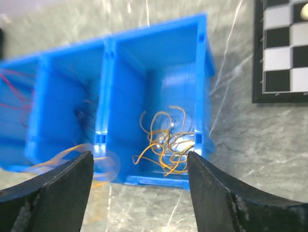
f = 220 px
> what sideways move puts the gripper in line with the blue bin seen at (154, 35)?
0.014 metres to the right
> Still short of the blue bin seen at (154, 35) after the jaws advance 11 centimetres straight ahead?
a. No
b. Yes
b.
